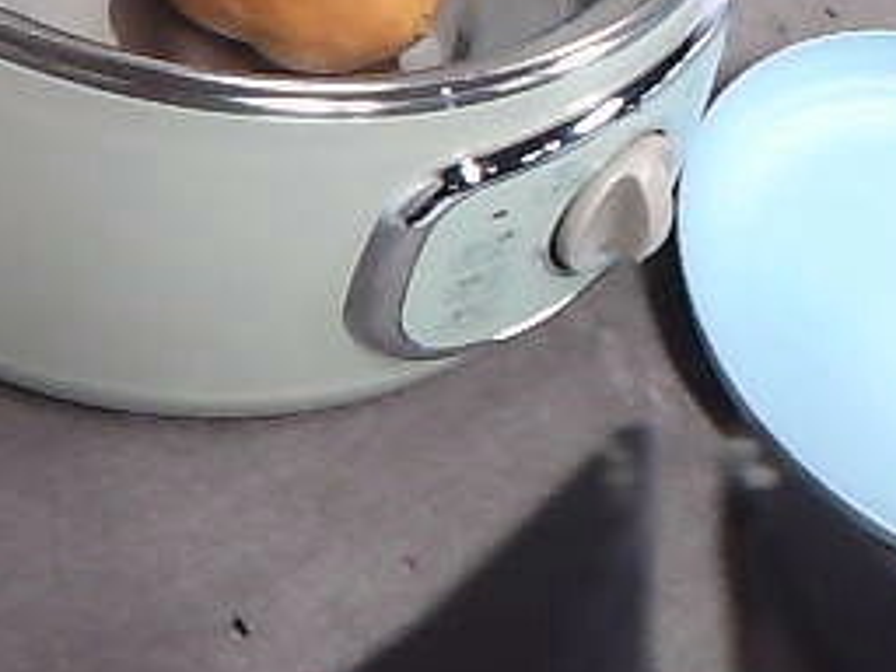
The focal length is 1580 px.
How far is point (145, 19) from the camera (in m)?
0.43
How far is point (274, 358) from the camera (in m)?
0.36
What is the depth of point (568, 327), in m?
0.45
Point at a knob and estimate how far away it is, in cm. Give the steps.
Position in the image: (617, 215)
Edges: (567, 268), (676, 159)
Span in pixels = √((676 − 567)² + (268 − 159)²) = 154 px
Actual span ≈ 3.6 cm
Depth = focal length × actual span / span in pixels = 1580 × 3.6 / 154 = 36.9 cm
